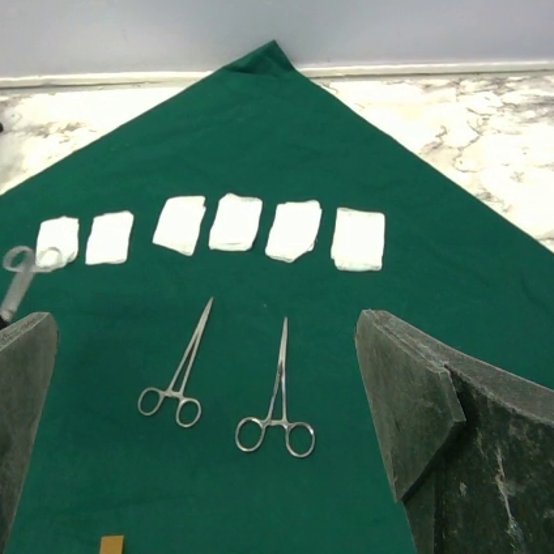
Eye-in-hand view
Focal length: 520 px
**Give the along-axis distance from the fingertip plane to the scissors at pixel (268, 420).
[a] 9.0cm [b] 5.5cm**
[a]

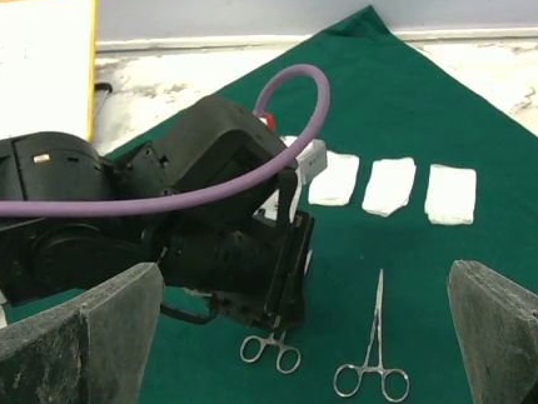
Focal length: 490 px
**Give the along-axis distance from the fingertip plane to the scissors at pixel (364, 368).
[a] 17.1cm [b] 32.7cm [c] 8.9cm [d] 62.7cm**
[c]

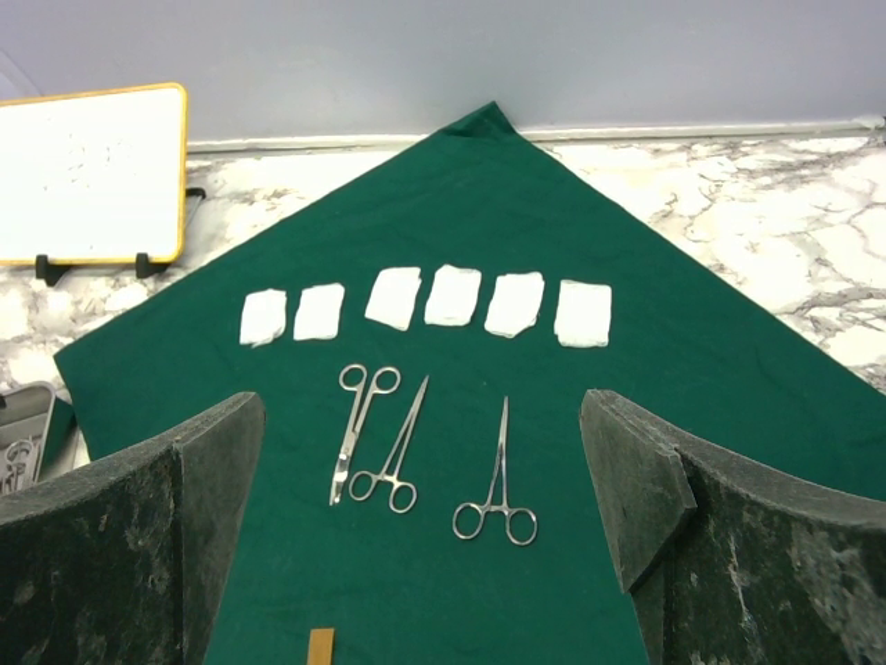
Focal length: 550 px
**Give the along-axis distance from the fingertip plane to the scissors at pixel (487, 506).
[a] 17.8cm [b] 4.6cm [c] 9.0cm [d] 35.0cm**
[c]

